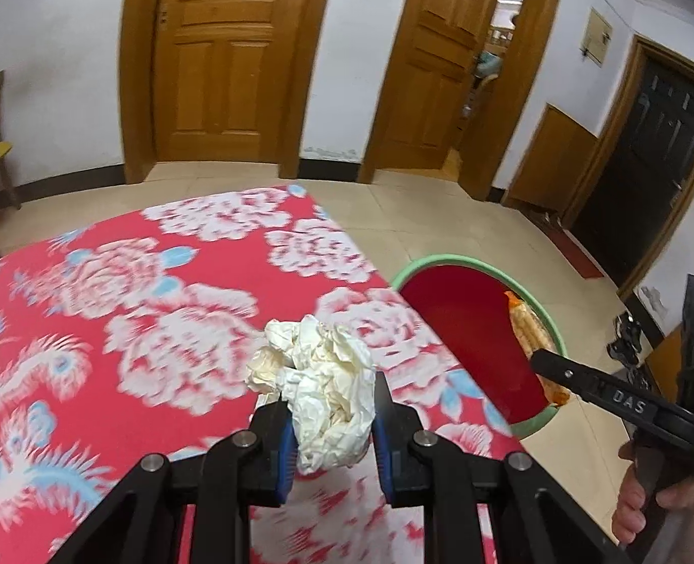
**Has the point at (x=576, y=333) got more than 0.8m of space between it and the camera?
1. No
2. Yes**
2.

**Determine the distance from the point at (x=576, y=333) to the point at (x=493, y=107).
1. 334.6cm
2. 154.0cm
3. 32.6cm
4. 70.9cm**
2.

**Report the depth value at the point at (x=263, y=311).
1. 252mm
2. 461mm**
1.

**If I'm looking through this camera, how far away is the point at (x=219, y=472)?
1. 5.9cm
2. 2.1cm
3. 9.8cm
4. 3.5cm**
1.

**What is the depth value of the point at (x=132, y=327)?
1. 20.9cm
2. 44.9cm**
1.

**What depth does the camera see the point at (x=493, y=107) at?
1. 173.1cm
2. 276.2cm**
1.

